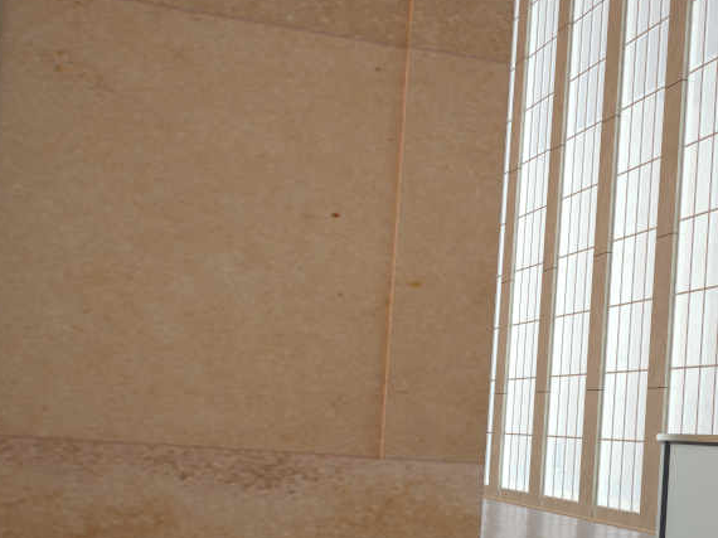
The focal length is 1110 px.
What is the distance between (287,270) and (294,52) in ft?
3.50

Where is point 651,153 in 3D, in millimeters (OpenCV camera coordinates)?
(7002, -2761, 26758)

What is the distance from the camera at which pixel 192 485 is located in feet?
17.1

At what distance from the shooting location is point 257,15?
5608 mm

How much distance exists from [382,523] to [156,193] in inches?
75.6

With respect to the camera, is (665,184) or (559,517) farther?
(665,184)

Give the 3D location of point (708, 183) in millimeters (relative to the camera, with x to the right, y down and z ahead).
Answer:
(7578, -1858, 24129)

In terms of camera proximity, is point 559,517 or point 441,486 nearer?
point 441,486

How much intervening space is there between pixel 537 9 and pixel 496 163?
30822 millimetres

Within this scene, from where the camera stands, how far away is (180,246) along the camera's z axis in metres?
5.38

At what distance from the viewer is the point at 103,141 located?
211 inches

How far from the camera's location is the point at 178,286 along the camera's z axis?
5354 mm

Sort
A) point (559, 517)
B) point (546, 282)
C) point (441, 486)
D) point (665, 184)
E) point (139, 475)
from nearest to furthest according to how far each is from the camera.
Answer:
1. point (139, 475)
2. point (441, 486)
3. point (559, 517)
4. point (665, 184)
5. point (546, 282)

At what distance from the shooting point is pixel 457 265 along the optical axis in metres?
5.68

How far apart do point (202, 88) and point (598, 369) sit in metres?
23.6

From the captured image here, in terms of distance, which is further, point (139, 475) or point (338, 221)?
point (338, 221)

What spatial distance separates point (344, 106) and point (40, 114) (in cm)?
143

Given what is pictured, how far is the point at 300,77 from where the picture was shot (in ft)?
18.5

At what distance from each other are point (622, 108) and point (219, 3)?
24.3 m

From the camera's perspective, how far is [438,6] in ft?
19.1

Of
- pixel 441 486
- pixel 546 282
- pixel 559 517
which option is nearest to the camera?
pixel 441 486

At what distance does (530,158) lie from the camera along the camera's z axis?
1355 inches

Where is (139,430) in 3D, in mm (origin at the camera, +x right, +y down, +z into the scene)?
(-1026, 754, 5226)
